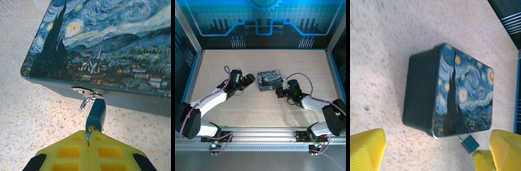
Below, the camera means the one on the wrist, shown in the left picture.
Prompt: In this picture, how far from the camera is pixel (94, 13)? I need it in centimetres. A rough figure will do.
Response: 14 centimetres.

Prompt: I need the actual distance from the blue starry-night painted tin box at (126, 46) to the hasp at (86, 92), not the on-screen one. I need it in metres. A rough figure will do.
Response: 0.05 metres.

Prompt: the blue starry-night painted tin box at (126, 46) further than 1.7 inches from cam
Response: Yes.

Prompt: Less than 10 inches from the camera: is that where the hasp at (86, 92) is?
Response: Yes.

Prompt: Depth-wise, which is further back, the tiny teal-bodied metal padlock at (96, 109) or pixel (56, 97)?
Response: Pixel (56, 97).

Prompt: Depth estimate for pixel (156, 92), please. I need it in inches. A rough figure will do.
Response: 3 inches.

